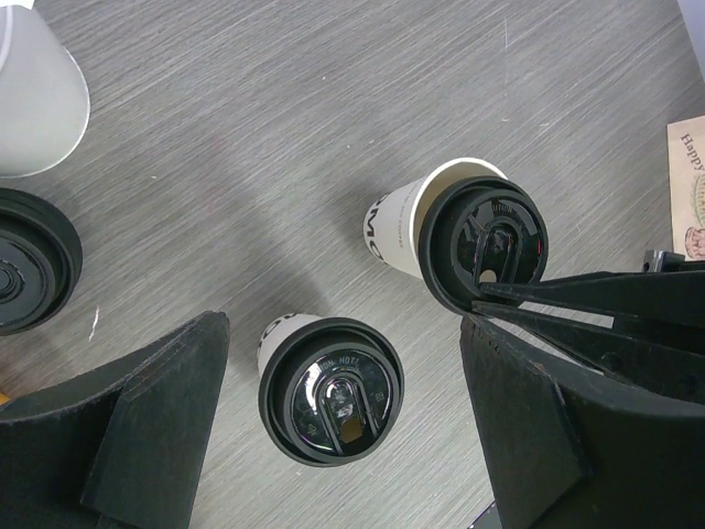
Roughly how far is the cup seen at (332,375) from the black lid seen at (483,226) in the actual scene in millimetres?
121

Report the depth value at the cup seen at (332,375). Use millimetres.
241

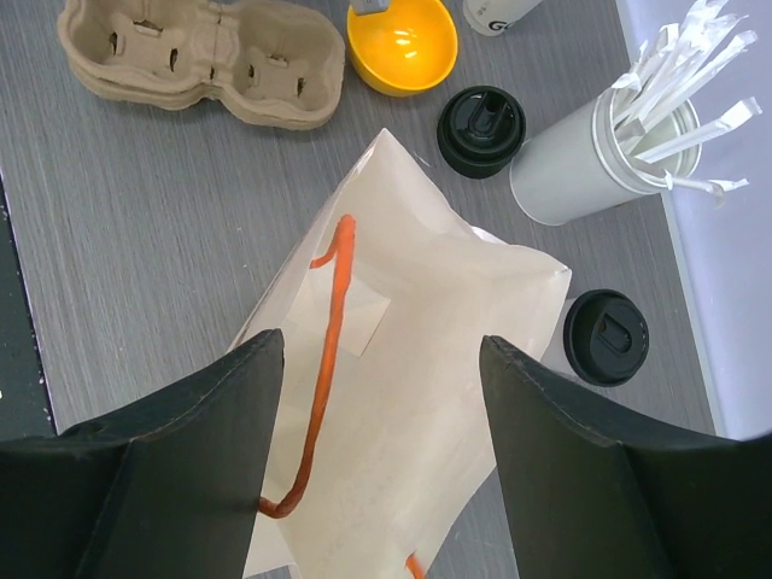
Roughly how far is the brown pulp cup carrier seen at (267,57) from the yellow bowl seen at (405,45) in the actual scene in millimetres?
142

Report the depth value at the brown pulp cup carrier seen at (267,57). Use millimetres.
435

